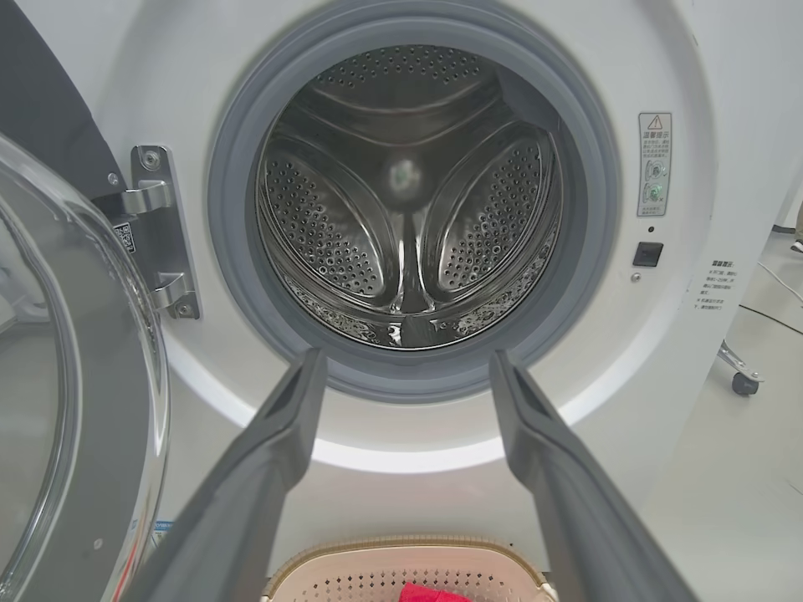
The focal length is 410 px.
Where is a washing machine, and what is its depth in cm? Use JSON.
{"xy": [412, 185], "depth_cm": 54.4}
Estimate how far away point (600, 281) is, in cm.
31.8
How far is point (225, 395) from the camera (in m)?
0.340
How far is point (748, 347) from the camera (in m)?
1.048
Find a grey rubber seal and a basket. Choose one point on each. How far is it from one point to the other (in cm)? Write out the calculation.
Grey rubber seal: at (435, 374), depth ≈ 35.4 cm
Basket: at (353, 571), depth ≈ 38.6 cm
Offset across the image ≈ 20.8 cm
Depth offset = 38.6 - 35.4 = 3.2 cm
Distance = sqrt(offset across the image^2 + depth offset^2) = sqrt(20.8^2 + 3.2^2) = 21.0 cm
